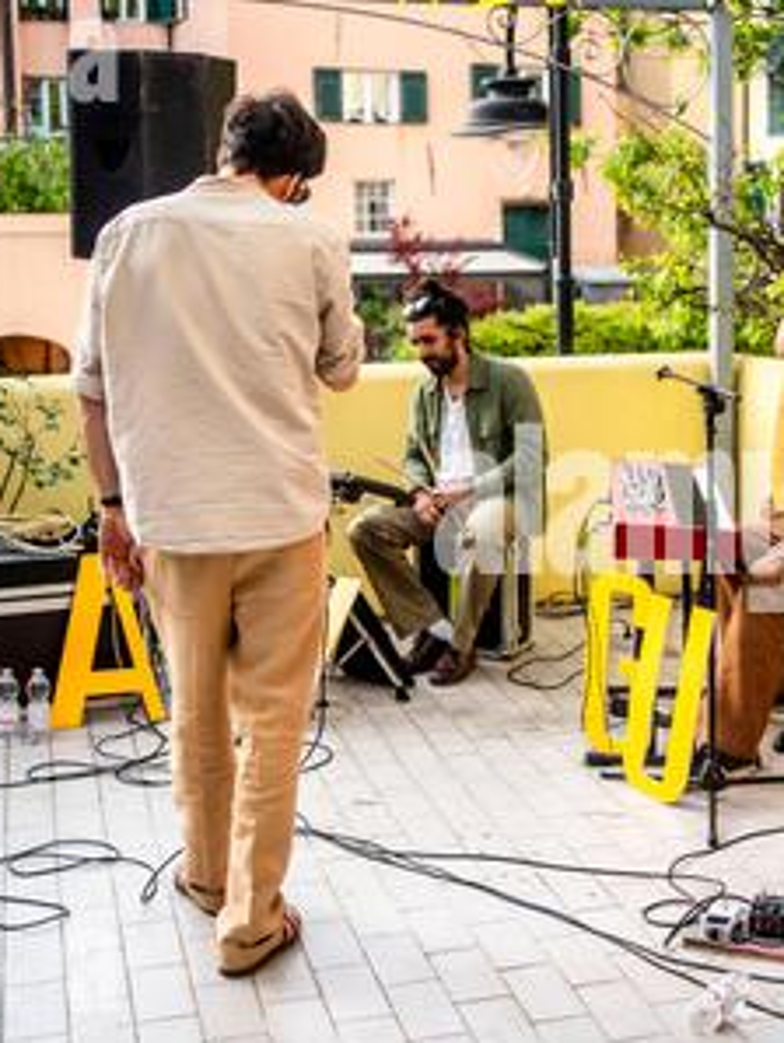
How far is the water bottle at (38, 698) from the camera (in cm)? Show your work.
Opposite edges: (38, 667), (38, 738)
Physical size: about 24.2 cm
Size in pixels = 738 - 667 = 71 px
Focal length: about 1760 px
Distance from the camera = focal length * physical size / size in pixels = 1760 * 24.2 / 71 = 599.9 cm
